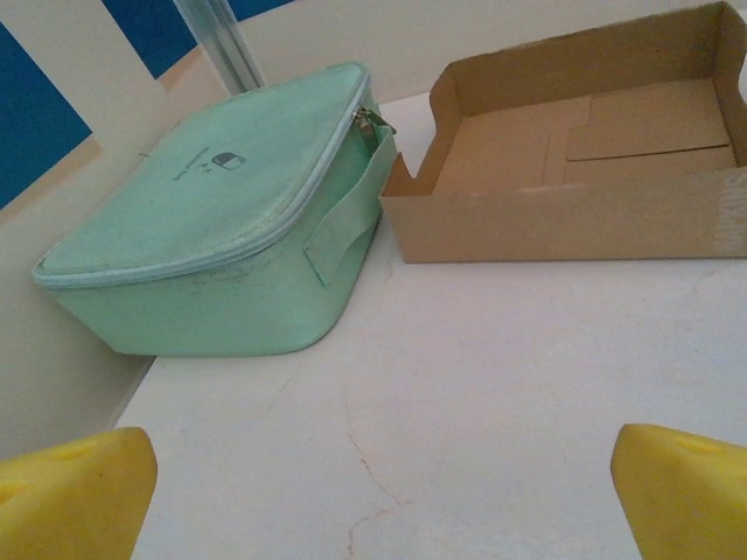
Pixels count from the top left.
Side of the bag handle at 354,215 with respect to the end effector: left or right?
Should be left.
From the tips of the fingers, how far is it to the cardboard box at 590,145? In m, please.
About 0.333 meters straight-line.
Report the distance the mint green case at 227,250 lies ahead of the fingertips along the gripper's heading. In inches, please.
6.5 inches from the fingertips.
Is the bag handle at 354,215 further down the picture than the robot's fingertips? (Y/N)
N.
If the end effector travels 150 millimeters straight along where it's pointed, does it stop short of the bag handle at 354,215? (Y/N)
Y.
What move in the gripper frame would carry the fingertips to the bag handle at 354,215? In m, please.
In the end effector's own frame, reaching the bag handle at 354,215 takes a move of 0.017 meters left, 0.024 meters down and 0.231 meters forward.
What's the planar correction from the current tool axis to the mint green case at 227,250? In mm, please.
The gripper should go 84 millimeters left and 23 millimeters down.
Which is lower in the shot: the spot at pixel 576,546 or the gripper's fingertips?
In the shot, the spot at pixel 576,546 appears lower than the gripper's fingertips.
